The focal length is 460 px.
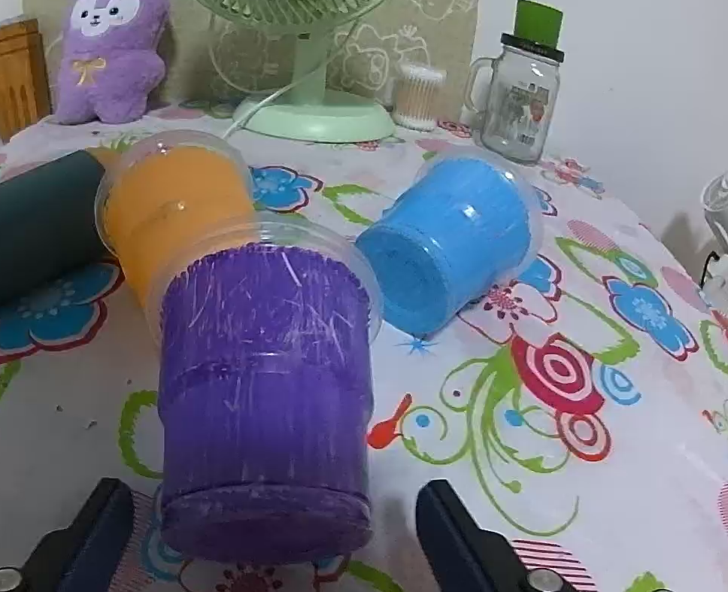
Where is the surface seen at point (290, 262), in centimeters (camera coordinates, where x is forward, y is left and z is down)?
(11.9, 1.9, -0.9)

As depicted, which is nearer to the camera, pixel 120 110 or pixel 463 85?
pixel 120 110

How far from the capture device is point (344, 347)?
116 mm

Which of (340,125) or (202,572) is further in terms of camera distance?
(340,125)

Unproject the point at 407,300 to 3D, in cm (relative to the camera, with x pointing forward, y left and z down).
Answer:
(20.4, -1.9, 0.2)

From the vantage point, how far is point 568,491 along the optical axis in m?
0.157

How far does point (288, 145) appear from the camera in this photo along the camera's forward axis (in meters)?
0.411

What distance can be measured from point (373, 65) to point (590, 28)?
0.327m

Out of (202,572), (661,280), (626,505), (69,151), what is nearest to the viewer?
(202,572)

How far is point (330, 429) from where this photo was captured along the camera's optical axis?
10.1 cm

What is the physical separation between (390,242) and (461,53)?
48.2 cm

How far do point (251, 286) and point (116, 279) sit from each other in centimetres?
14.2

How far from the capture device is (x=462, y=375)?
19.8 centimetres

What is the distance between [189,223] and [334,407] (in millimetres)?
96

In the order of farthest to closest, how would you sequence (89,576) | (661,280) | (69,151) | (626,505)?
(69,151) > (661,280) > (626,505) > (89,576)

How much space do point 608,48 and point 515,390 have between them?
0.613 m

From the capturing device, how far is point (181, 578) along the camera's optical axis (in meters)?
0.108

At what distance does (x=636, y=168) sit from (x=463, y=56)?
1.123 ft

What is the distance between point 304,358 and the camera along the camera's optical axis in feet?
0.349

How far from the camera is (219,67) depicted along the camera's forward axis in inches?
20.90

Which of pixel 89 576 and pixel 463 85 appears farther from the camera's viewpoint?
pixel 463 85

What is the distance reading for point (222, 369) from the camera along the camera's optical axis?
10.2cm

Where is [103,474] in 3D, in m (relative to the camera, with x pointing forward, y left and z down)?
(0.129, 0.086, 0.059)
